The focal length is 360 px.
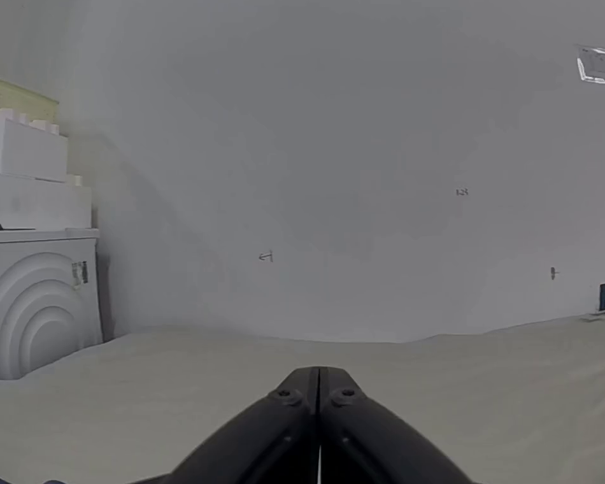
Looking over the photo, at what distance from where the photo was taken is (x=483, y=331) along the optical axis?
1096 mm

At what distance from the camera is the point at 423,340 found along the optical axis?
3.465 ft

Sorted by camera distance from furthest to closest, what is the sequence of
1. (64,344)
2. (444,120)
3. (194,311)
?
(194,311) → (444,120) → (64,344)

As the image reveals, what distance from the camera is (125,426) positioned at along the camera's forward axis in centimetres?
53.0

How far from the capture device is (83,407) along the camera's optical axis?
1.860ft

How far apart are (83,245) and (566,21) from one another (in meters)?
1.997

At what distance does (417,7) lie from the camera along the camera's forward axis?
1078mm

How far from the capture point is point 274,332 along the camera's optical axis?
1190 mm

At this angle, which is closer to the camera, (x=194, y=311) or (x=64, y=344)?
(x=64, y=344)

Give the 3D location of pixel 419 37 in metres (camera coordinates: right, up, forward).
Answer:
(0.407, 0.714, 1.085)

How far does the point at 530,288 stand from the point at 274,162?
0.974 m

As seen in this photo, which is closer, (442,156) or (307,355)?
(307,355)

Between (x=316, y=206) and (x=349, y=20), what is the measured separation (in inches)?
26.81

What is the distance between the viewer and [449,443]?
0.484m

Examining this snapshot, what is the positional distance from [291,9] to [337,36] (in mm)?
210

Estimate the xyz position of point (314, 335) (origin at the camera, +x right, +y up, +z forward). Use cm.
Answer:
(3.9, -30.9, 117.0)

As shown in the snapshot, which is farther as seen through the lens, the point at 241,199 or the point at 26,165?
the point at 241,199

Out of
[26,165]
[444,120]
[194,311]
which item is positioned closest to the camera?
[26,165]

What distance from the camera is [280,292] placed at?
1.183m

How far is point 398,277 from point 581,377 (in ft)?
2.091

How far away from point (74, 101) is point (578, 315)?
215.6 cm

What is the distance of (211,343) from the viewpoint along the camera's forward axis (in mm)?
1040

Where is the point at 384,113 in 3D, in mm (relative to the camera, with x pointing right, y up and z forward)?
(270, 421, 1115)
